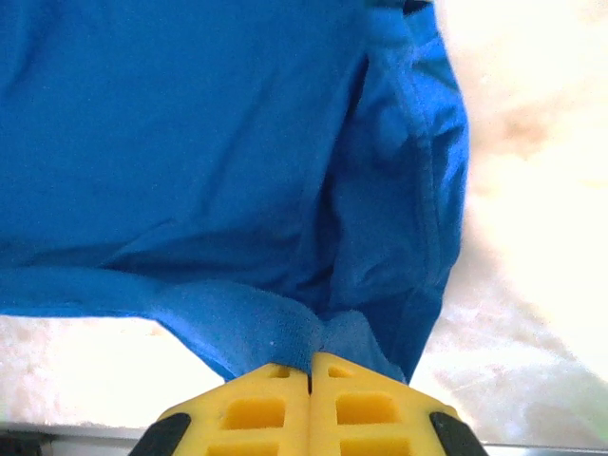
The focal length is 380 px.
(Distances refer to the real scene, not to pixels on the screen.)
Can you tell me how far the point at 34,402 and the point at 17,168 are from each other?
25.2 cm

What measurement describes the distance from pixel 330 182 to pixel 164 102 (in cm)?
15.8

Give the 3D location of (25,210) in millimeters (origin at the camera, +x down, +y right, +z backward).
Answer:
(-22, -281, -372)

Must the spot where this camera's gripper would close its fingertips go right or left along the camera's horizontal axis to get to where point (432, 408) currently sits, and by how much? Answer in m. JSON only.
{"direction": "right", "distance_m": 0.022}

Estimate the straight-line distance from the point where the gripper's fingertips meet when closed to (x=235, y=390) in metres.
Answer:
0.026

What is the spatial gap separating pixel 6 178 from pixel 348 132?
367 mm

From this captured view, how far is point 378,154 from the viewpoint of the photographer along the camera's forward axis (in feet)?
0.725

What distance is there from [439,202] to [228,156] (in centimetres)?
15.2

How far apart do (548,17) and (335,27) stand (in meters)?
0.117

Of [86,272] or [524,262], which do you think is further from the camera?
[86,272]

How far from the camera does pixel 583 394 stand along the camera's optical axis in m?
0.197

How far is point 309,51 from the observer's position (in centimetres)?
24.4

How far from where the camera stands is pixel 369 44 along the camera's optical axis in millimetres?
186

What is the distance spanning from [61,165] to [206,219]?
17.8 centimetres

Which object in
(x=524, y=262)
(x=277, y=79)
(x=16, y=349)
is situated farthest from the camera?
(x=16, y=349)

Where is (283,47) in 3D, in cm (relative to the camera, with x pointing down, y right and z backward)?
(-12.5, -1.4, -25.1)

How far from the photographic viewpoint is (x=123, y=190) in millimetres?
321

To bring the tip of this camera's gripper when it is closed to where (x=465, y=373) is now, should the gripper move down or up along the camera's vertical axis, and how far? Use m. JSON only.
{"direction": "down", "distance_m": 0.049}

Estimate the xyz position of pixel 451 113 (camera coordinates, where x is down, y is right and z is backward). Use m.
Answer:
(-0.064, 0.079, -0.200)

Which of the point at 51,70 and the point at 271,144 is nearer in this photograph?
the point at 271,144

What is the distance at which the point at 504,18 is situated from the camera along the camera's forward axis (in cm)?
20.0

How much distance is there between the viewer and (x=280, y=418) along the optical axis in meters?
0.071

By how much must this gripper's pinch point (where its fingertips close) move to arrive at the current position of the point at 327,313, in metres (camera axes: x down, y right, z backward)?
(0.017, 0.014, -0.148)

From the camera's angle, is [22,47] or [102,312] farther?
[22,47]

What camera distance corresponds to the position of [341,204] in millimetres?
229

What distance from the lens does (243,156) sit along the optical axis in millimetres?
270

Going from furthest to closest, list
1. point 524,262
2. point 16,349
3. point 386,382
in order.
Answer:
point 16,349
point 524,262
point 386,382
